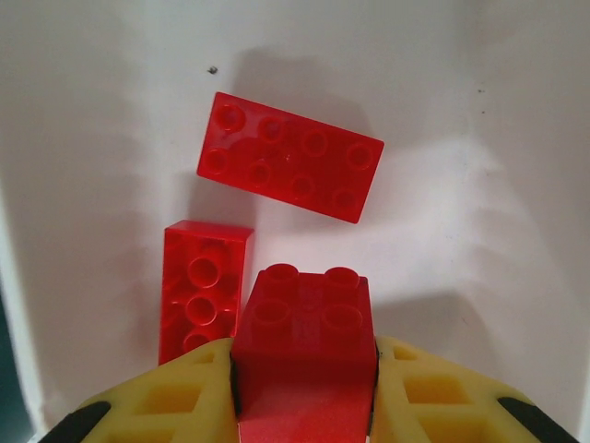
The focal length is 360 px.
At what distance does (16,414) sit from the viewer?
6.99 inches

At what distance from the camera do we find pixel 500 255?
132 mm

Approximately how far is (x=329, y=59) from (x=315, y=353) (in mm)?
114

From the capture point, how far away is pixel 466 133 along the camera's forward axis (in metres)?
0.142

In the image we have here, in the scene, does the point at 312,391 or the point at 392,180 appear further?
the point at 392,180

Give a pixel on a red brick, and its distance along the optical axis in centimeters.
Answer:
(304, 333), 7.6 centimeters

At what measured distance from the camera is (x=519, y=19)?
0.116 metres

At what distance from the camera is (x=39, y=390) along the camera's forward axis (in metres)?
0.104

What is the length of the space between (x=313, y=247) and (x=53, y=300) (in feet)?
0.313

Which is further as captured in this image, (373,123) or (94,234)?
(373,123)

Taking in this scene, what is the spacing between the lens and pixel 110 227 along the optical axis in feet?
0.435

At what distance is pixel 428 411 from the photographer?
0.059 meters

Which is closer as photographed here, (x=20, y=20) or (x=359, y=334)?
(x=359, y=334)

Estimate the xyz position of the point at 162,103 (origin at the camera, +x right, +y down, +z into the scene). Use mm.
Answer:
(-56, -48, 147)

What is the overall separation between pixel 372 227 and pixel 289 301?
78mm

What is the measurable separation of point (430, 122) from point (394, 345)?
0.097m

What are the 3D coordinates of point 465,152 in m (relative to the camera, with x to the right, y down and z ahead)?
(0.067, -0.027, 0.143)

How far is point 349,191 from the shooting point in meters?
0.127
